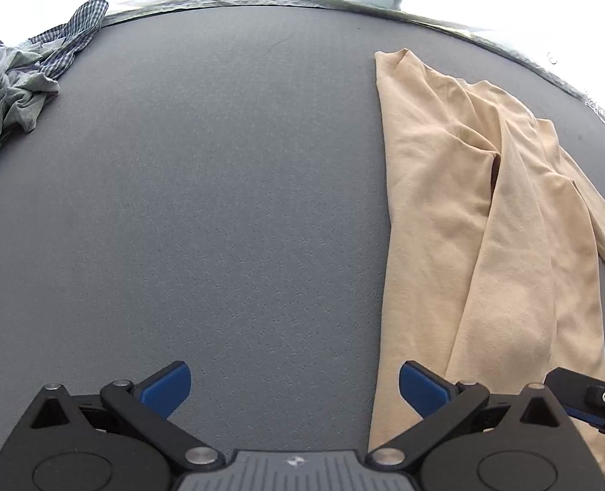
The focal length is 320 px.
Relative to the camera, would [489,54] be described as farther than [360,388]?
Yes

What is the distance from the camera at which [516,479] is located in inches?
1.51

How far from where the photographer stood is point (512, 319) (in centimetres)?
17.6

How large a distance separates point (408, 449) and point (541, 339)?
18.6 centimetres

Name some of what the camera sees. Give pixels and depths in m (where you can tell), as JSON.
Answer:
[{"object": "grey table", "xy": [210, 193], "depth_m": 0.213}, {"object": "checked cloth", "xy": [79, 37]}]

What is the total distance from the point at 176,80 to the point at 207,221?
0.536 feet

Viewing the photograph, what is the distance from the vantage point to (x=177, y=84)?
0.832 ft

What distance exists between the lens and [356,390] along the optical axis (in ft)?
0.54

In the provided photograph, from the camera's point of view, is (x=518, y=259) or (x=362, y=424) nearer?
(x=362, y=424)

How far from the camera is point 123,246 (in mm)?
192

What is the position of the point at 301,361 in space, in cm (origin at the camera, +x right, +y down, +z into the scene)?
(-0.1, 6.5, 17.0)

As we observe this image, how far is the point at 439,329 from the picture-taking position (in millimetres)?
182

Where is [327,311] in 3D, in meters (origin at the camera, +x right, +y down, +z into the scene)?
(0.015, 0.039, 0.184)

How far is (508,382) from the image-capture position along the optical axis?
0.16 metres

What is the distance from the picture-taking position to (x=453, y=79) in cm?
28.6

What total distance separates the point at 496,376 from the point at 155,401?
194mm

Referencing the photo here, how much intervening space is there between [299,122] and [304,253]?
0.381 ft

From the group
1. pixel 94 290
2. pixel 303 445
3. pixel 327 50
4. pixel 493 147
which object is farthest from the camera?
pixel 327 50
